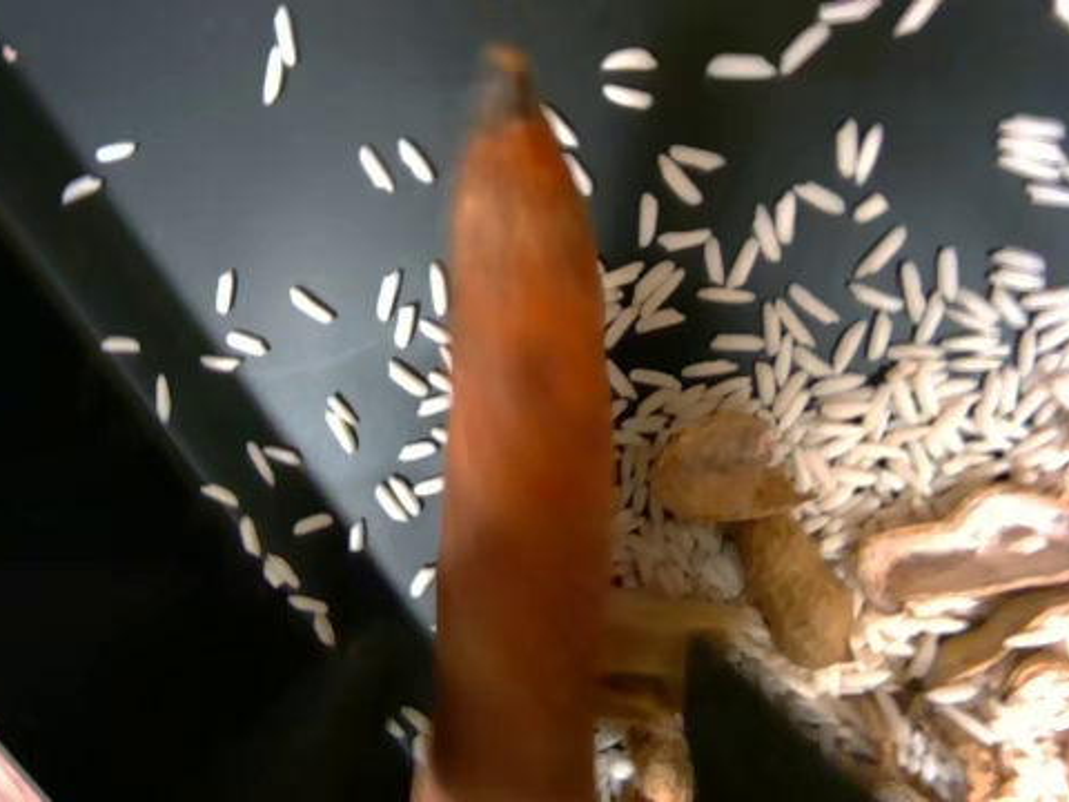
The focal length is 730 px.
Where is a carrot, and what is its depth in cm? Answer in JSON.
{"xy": [522, 589], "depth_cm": 7.9}
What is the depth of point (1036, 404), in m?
0.088
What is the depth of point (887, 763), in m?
0.093
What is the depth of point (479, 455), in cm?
8.0
